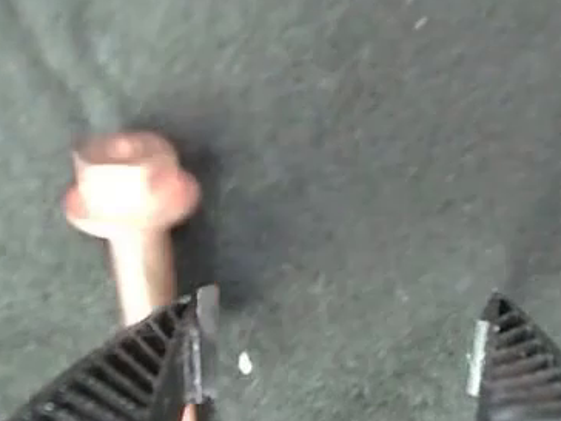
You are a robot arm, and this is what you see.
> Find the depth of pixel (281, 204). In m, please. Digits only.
0.124
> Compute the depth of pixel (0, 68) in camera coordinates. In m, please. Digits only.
0.111
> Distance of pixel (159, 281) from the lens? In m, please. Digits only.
0.124
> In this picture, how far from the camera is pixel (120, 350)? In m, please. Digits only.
0.102
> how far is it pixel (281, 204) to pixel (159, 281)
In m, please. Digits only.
0.025
